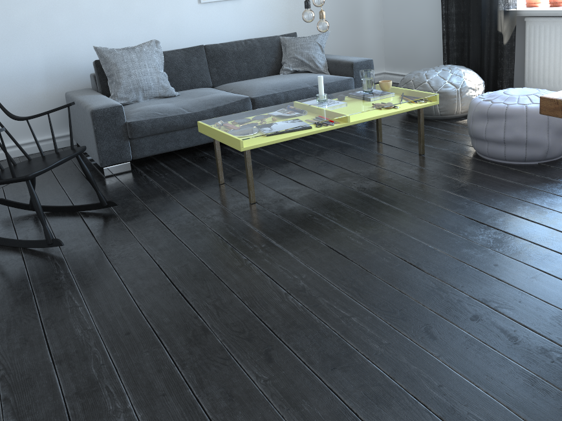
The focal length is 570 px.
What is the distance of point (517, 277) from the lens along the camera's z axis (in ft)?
7.41

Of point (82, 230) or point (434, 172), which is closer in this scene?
point (82, 230)

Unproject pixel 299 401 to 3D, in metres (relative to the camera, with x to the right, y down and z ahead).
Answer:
(0.05, 0.54, 1.74)

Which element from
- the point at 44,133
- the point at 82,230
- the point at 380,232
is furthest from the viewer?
the point at 44,133

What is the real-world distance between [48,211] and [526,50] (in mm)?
3885

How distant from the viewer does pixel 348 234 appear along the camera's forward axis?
272cm

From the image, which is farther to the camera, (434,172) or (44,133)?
(44,133)

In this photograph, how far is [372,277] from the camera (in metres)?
2.34

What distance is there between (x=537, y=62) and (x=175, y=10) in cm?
310

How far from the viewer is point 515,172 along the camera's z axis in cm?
329

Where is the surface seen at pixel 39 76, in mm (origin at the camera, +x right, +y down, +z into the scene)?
(-1976, -1086, 4488)

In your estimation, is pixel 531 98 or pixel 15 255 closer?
pixel 15 255

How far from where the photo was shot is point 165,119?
392 centimetres

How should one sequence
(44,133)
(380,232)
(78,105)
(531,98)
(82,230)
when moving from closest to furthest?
(380,232) < (82,230) < (531,98) < (78,105) < (44,133)

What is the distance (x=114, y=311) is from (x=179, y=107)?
2.12m

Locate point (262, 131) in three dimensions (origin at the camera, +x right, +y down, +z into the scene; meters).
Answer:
(-0.36, -1.53, 10.92)

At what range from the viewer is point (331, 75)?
4724 mm

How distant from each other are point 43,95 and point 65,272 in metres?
2.50

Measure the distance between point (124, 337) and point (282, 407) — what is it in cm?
69

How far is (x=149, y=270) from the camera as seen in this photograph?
2.56 m

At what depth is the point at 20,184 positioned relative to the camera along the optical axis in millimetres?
3889

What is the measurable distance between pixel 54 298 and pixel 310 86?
2.72 meters

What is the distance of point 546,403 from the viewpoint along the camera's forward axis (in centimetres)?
166
